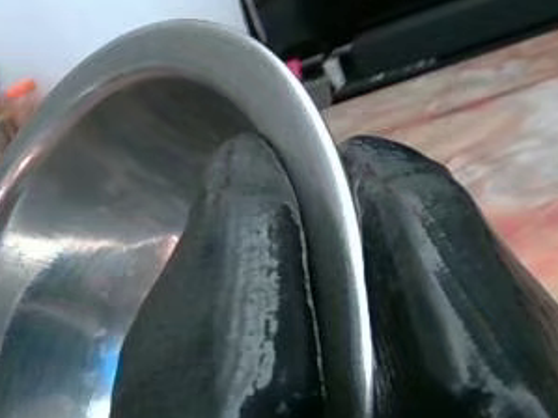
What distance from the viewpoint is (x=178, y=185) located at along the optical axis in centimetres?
14.5

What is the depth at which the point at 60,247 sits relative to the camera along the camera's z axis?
6.29 inches

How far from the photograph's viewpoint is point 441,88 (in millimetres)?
748

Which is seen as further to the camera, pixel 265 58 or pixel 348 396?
pixel 265 58

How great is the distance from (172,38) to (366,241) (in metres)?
0.06

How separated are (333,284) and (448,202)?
0.01m

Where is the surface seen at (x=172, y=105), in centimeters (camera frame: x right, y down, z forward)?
(-1.8, -1.8, 12.8)

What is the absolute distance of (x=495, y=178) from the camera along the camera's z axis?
0.52 metres

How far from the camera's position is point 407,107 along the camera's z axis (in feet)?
2.42

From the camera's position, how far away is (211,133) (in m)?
0.12

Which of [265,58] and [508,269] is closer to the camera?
[508,269]

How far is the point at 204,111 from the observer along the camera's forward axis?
12.0 centimetres

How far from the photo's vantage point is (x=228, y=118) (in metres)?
0.11

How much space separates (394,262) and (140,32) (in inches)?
3.08

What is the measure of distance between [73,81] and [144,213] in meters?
0.03

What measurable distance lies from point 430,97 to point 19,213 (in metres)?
0.62

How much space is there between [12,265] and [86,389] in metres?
0.03

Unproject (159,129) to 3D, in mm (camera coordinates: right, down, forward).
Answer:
(-22, -15, 137)

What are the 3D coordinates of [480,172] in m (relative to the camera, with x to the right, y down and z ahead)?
(0.140, -0.026, 0.536)

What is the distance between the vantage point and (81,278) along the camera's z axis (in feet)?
0.52
